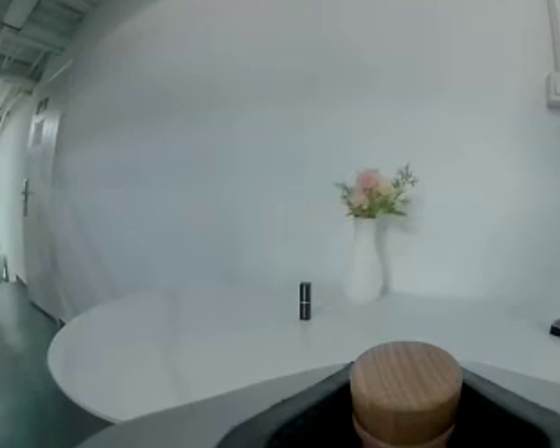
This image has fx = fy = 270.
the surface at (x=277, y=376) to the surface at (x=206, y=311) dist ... 0.262 m.
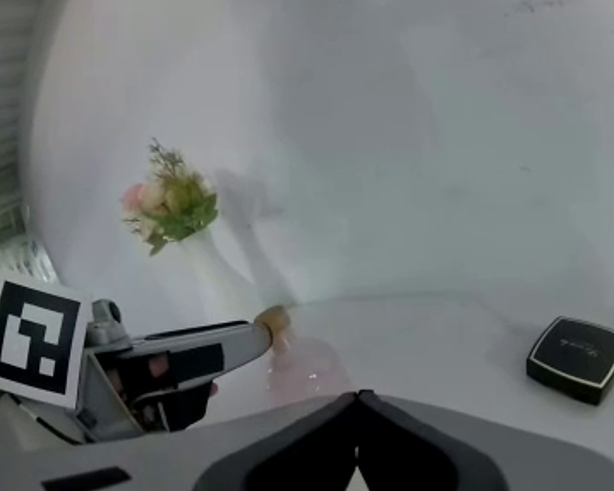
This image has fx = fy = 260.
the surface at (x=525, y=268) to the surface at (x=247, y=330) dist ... 0.305 m.
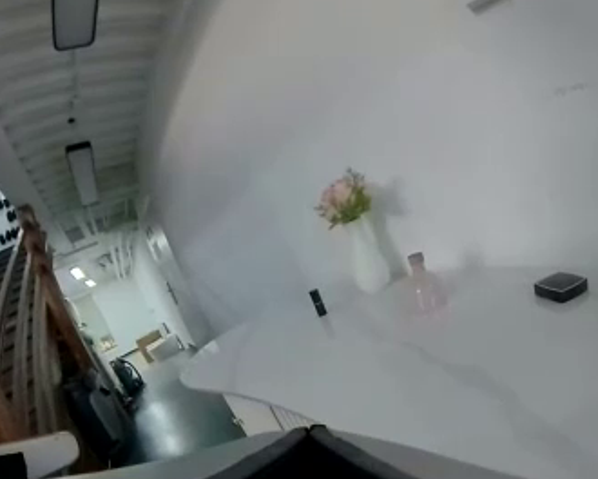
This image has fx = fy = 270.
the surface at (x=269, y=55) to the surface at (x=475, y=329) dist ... 0.882 m.
